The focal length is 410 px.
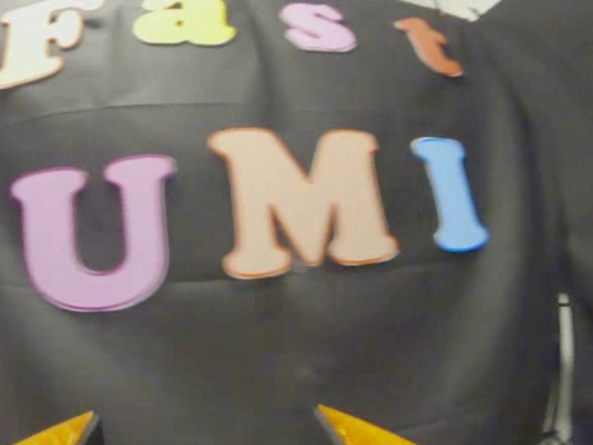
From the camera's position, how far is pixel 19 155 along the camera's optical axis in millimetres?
727

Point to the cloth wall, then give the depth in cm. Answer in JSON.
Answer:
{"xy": [219, 356], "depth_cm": 70.7}

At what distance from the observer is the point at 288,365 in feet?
2.420

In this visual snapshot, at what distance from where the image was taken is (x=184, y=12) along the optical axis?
980mm

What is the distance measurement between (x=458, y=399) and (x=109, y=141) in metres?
0.999

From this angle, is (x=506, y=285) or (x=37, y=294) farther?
(x=506, y=285)

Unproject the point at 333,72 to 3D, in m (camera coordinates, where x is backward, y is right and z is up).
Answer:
(-1.027, 0.115, 0.446)

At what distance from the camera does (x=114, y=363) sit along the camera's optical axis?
25.52 inches

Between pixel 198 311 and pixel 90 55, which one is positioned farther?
pixel 90 55

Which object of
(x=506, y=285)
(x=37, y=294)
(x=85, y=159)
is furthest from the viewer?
(x=506, y=285)

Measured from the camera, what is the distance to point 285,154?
88.4cm

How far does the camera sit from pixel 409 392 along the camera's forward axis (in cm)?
78.7

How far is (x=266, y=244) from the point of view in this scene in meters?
0.800

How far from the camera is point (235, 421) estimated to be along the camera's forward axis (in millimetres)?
675

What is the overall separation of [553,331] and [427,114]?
751 mm

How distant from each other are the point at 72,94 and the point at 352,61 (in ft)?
2.389

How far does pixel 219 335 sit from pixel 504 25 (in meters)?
1.669

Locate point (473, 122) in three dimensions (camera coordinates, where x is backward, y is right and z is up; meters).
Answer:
(-1.122, 0.533, 0.339)
